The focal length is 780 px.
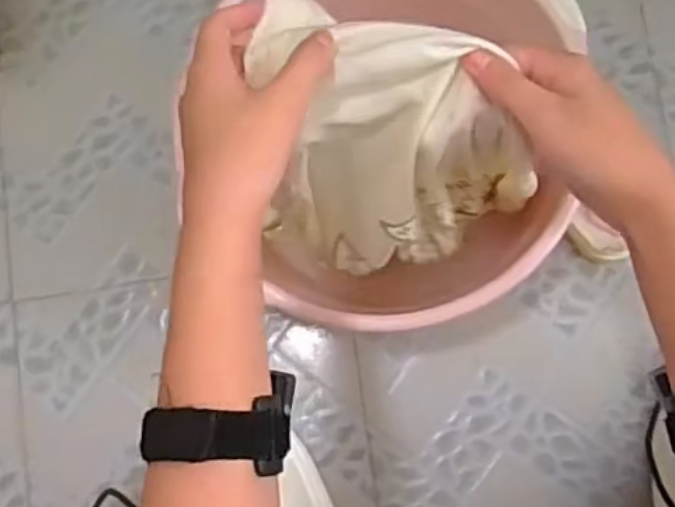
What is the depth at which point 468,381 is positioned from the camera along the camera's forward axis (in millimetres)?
673

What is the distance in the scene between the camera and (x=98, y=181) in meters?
0.736

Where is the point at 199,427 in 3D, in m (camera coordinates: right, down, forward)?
(-0.057, 0.073, 0.328)

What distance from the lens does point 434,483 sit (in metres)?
0.664

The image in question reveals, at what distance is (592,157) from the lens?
37.8cm

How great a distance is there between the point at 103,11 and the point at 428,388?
45.0 cm

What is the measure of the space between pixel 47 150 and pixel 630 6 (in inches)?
21.59

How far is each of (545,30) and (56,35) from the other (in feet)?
1.458

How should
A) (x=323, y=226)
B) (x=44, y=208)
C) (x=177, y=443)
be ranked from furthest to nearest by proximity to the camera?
(x=44, y=208) > (x=323, y=226) > (x=177, y=443)

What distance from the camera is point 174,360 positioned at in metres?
0.350

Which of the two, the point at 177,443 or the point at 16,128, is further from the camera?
the point at 16,128

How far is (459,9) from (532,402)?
332 mm

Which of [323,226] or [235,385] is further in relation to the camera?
[323,226]

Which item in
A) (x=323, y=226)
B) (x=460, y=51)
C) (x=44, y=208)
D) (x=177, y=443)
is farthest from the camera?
(x=44, y=208)

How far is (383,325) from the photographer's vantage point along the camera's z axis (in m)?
0.600

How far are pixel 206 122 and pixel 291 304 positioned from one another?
0.724 feet

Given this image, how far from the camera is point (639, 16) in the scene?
70.3cm

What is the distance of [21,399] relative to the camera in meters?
0.699

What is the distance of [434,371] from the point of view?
677 millimetres

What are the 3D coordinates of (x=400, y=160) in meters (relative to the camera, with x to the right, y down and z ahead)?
(0.037, -0.053, 0.453)

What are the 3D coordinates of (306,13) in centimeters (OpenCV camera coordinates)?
(-1.7, -13.9, 45.9)

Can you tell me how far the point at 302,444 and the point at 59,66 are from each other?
1.343ft
